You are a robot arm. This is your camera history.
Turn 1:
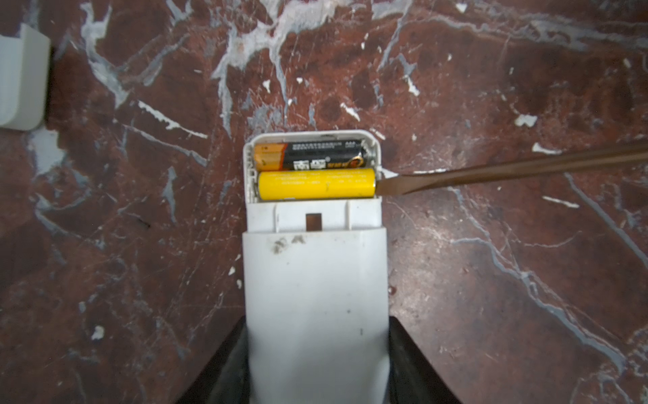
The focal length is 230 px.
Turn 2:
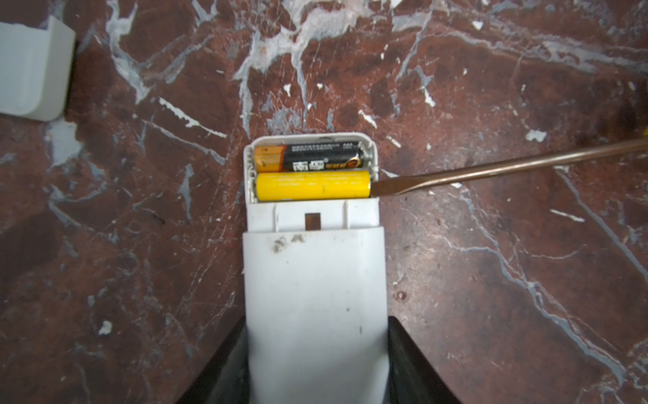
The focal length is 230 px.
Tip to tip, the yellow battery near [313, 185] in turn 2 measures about 42 mm.
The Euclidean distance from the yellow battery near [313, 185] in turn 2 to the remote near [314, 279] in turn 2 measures 32 mm.
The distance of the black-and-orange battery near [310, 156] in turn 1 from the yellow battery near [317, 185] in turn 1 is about 11 mm.
